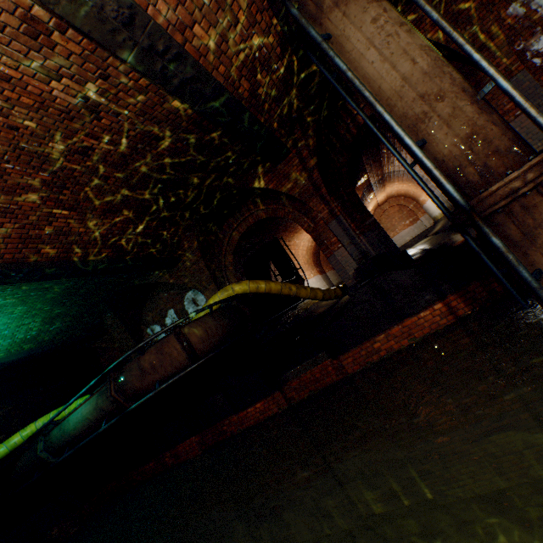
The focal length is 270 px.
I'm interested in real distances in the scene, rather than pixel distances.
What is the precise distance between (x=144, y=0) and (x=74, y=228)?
436cm

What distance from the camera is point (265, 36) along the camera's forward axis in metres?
4.54

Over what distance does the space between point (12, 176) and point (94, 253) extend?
8.48 ft

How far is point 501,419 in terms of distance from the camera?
16.7 feet

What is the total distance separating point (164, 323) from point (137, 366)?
5.36m

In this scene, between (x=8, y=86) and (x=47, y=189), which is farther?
(x=47, y=189)

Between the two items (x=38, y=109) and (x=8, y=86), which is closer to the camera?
(x=8, y=86)

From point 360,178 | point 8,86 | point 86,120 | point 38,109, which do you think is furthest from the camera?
point 360,178

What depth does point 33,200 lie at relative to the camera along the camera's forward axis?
15.5 ft

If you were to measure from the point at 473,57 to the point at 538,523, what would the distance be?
7.29m

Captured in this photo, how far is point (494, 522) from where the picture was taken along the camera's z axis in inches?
196

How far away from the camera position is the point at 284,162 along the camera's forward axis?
7.67m

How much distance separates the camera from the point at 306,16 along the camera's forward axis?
13.8 ft

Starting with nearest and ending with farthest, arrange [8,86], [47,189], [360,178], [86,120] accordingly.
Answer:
[8,86] → [86,120] → [47,189] → [360,178]

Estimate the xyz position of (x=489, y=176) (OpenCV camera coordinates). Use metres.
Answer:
(2.66, -1.17, 3.32)

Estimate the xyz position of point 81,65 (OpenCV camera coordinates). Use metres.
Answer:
(-2.33, -2.53, 3.34)

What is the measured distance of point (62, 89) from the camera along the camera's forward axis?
3.51 meters

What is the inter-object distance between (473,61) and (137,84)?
14.3 ft

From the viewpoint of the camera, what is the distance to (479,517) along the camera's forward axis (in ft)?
16.9

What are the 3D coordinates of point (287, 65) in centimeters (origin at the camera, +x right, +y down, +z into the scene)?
(31, -405, 534)

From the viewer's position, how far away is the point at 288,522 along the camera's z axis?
7.14 m

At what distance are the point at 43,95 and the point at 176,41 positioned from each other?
183 centimetres

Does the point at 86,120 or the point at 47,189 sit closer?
the point at 86,120
